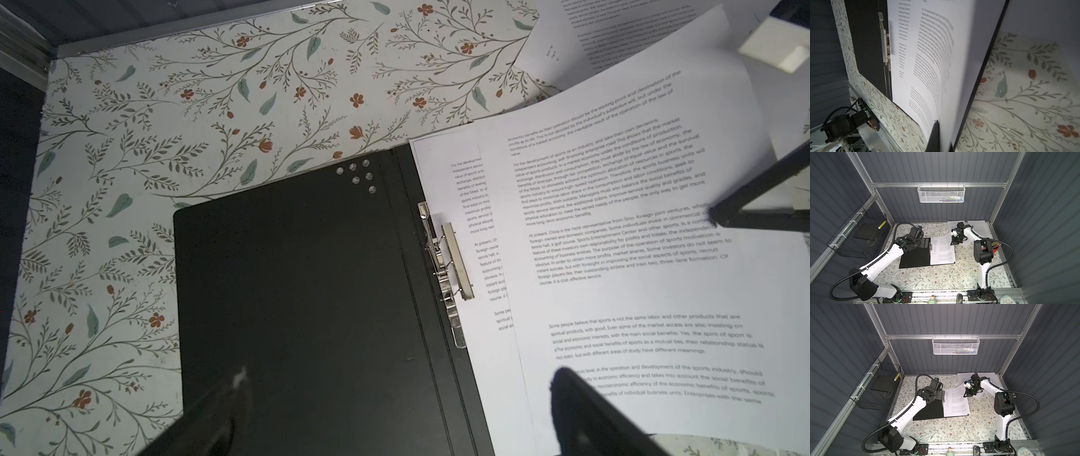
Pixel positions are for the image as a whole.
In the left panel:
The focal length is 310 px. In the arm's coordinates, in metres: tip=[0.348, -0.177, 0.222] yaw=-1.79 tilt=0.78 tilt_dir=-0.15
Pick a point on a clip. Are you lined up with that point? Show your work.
Clip: at (454, 257)
Going straight down, the gripper lands at: (411, 339)
Gap right in the image ≈ 0.042 m
Gap up in the image ≈ 0.068 m
Image right, in the arm's axes = (cos(yaw), sin(yaw)) = (cos(-1.79), sin(-1.79)) = (-0.217, -0.976)
Image up, in the arm's axes = (-sin(yaw), cos(yaw)) = (0.976, -0.217)
Move = gap right * image right + gap up * image up = 0.042 * (-0.217, -0.976) + 0.068 * (0.976, -0.217) = (0.057, -0.056) m
New position = tip + move = (0.348, -0.177) + (0.057, -0.056) = (0.405, -0.233) m
Distance to move = sqrt(0.057^2 + (-0.056)^2) = 0.080 m
Lined up (within 0.02 m)? 0.080 >= 0.02, so no
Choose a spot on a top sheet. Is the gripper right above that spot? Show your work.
Top sheet: at (625, 231)
Going straight down, the gripper lands at: (411, 339)
Gap right in the image ≈ 0.200 m
Gap up in the image ≈ 0.087 m
Image right, in the arm's axes = (cos(yaw), sin(yaw)) = (cos(-1.79), sin(-1.79)) = (-0.217, -0.976)
Image up, in the arm's axes = (-sin(yaw), cos(yaw)) = (0.976, -0.217)
Move = gap right * image right + gap up * image up = 0.200 * (-0.217, -0.976) + 0.087 * (0.976, -0.217) = (0.042, -0.214) m
New position = tip + move = (0.348, -0.177) + (0.042, -0.214) = (0.390, -0.391) m
Distance to move = sqrt(0.042^2 + (-0.214)^2) = 0.218 m
Lined up (within 0.02 m)? 0.218 >= 0.02, so no
